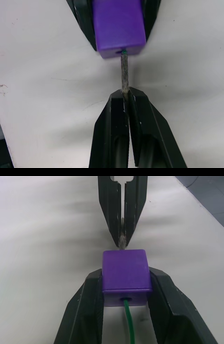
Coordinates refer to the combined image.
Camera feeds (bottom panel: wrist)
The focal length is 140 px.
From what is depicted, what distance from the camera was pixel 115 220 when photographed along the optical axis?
99 millimetres

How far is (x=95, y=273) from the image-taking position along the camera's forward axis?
84 millimetres

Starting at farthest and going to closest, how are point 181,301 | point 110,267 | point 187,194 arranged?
1. point 187,194
2. point 110,267
3. point 181,301

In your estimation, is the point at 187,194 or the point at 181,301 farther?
the point at 187,194

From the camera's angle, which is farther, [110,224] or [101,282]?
[110,224]

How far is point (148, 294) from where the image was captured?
7.8 centimetres

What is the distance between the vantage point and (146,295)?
8.0 centimetres

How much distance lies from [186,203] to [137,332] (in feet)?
0.457

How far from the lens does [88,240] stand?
0.123 metres

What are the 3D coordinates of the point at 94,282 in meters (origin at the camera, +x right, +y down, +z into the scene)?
(-0.009, 0.012, 0.072)

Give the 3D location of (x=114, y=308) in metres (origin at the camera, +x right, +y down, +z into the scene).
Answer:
(0.002, 0.033, 0.094)

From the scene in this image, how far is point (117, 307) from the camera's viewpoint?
9.4cm

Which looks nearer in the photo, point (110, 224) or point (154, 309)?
point (154, 309)

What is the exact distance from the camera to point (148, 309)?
9.3 centimetres

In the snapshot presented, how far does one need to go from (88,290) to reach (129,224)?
5.9cm

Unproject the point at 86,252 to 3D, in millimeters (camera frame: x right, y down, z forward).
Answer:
(-22, -6, 118)

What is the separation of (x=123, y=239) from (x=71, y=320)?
0.227 ft

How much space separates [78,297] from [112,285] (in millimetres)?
20

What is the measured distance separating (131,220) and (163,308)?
0.209 ft

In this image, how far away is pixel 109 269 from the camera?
0.084 m

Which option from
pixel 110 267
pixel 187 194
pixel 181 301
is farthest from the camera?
pixel 187 194

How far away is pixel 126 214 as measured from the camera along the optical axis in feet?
0.324
